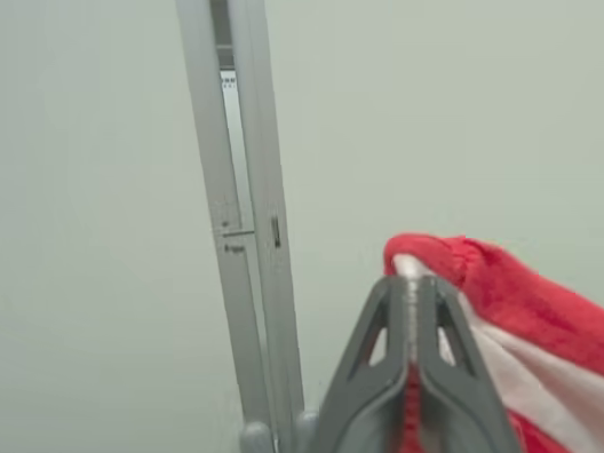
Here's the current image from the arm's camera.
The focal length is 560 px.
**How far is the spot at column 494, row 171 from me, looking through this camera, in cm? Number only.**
72.8

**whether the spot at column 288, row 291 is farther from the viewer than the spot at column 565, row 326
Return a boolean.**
true

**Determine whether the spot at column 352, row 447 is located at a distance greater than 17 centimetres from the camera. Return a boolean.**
false

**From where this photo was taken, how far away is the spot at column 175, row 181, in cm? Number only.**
62.5

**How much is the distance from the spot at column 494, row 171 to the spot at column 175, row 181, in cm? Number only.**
40.4

